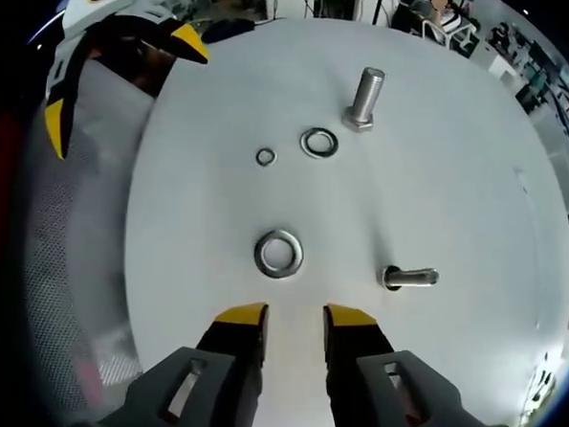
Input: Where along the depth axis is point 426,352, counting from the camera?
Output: Approximately 4.4 inches.
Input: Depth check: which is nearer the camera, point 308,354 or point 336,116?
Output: The closer one is point 308,354.
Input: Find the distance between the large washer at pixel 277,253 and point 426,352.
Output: Estimated: 6.4 inches.
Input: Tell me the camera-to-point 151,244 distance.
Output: It's 6.1 inches away.
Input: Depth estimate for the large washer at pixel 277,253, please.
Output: Roughly 5.8 inches.
